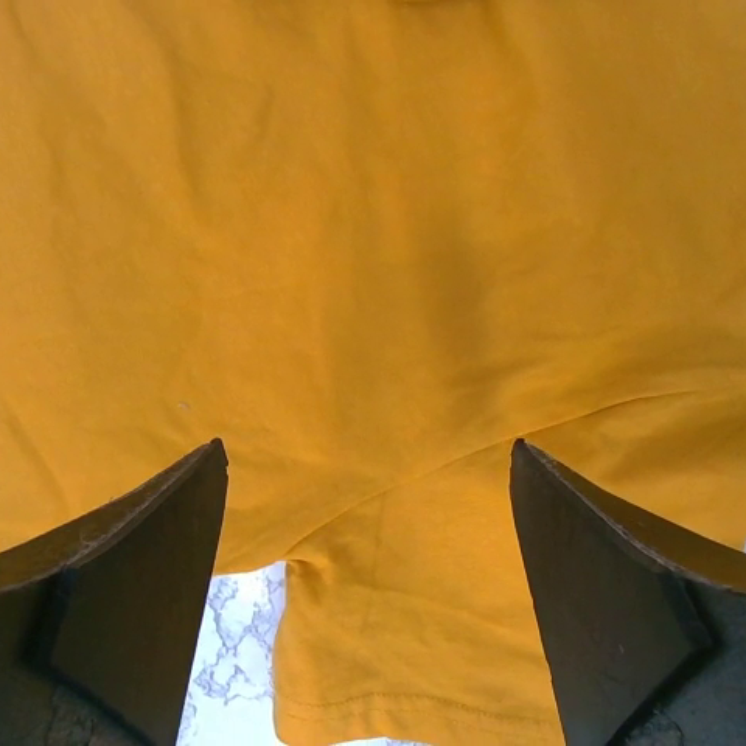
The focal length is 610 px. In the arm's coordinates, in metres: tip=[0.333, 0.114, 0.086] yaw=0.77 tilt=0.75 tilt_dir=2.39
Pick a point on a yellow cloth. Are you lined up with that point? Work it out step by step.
Yellow cloth: pixel (369, 241)
Going straight down, the gripper lands at: (377, 409)
Error right in the image ≈ -0.003 m
Error up in the image ≈ 0.059 m
Image right, in the arm's axes = (cos(yaw), sin(yaw)) = (cos(0.77), sin(0.77)) = (0.718, 0.696)
Image up, in the arm's axes = (-sin(yaw), cos(yaw)) = (-0.696, 0.718)
Move = error right × image right + error up × image up = -0.003 × (0.718, 0.696) + 0.059 × (-0.696, 0.718) = (-0.043, 0.040) m
Target = tip + move = (0.333, 0.114) + (-0.043, 0.040) = (0.290, 0.154) m
Length of the move = √((-0.043)² + 0.040²) = 0.059 m
Lined up (within 0.02 m)? 0.059 ≥ 0.02, so no
